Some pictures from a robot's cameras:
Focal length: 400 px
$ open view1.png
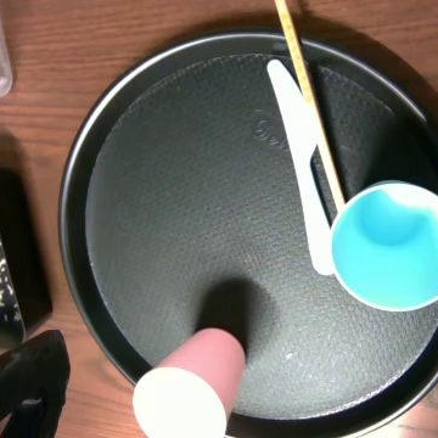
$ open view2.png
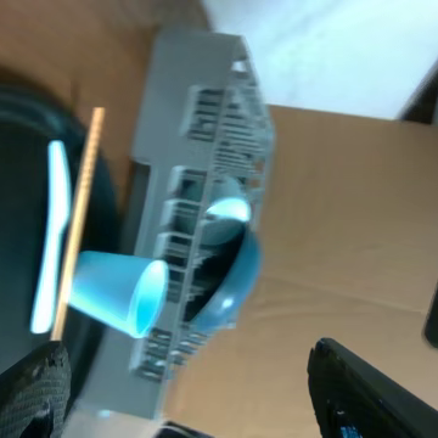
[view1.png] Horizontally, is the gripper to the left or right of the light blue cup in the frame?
left
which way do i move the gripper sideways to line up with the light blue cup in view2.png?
left
